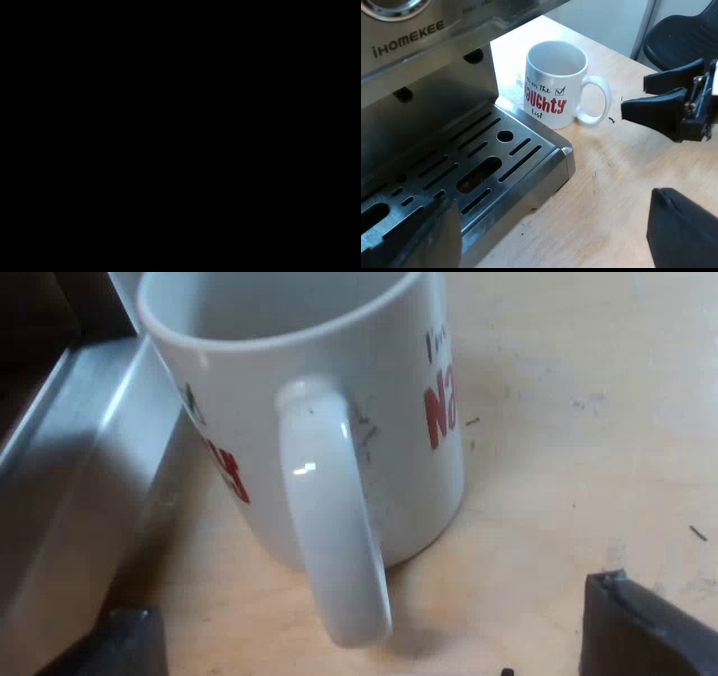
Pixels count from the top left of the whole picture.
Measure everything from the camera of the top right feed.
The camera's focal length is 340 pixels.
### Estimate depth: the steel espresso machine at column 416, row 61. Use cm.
The steel espresso machine at column 416, row 61 is at a depth of 17 centimeters.

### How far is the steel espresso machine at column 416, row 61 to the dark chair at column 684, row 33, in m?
The steel espresso machine at column 416, row 61 and the dark chair at column 684, row 33 sit about 1.05 meters from each other.

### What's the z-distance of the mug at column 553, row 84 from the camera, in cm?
The mug at column 553, row 84 is at a depth of 41 centimeters.

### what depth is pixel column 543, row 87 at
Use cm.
The distance between the lens and pixel column 543, row 87 is 42 centimeters.

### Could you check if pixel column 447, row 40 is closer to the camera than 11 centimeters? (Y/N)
N.

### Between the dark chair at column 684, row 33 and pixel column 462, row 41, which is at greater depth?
Depth comparison of the dark chair at column 684, row 33 and pixel column 462, row 41: the farther is the dark chair at column 684, row 33.

